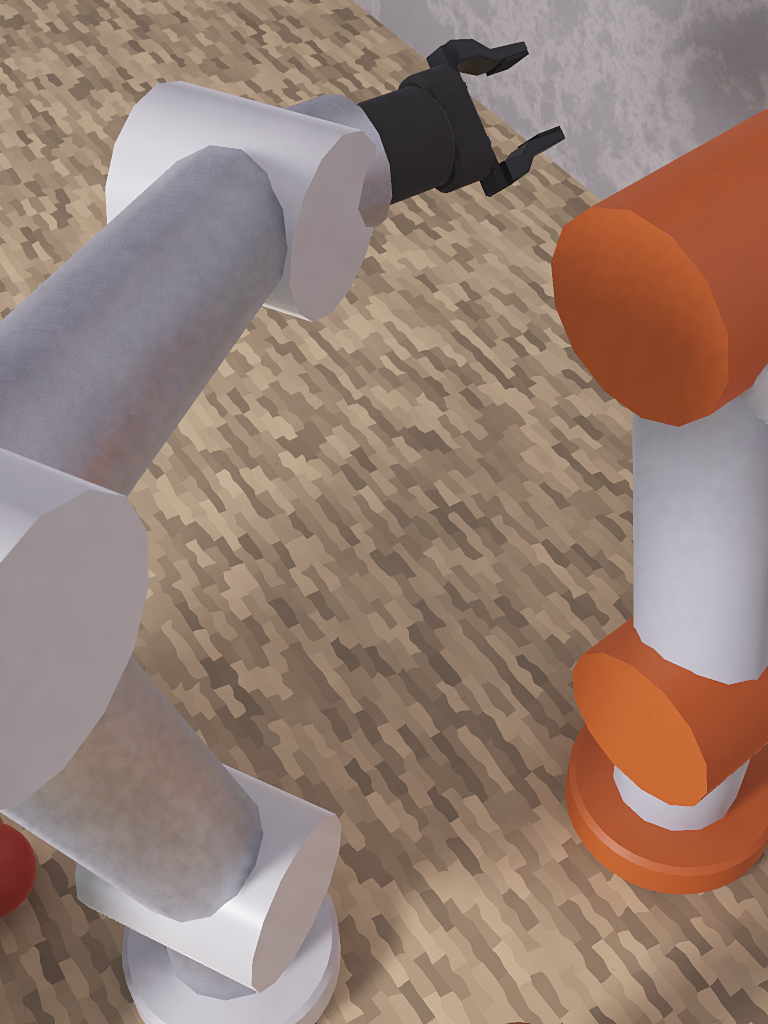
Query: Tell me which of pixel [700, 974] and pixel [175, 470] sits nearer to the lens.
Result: pixel [700, 974]
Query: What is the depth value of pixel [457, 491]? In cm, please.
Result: around 112.8cm
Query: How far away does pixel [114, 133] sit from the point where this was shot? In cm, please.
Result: around 147.7cm
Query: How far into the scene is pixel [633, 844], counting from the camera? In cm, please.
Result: around 87.8cm
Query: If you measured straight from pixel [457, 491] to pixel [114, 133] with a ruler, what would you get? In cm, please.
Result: around 63.7cm
